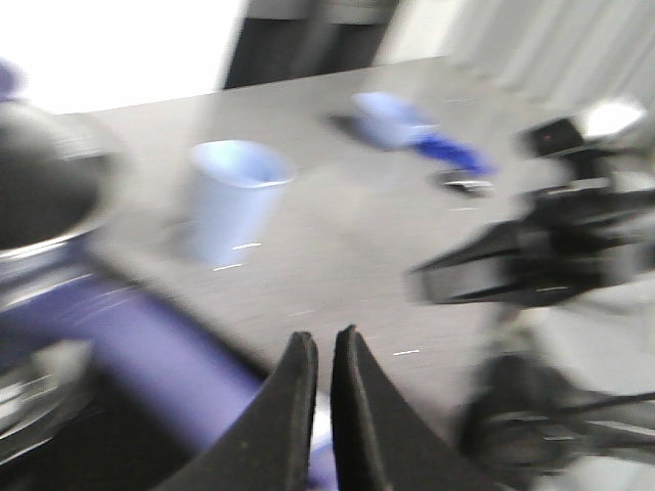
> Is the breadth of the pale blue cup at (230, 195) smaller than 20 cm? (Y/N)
Y
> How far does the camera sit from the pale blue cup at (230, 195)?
approximately 46.4 cm
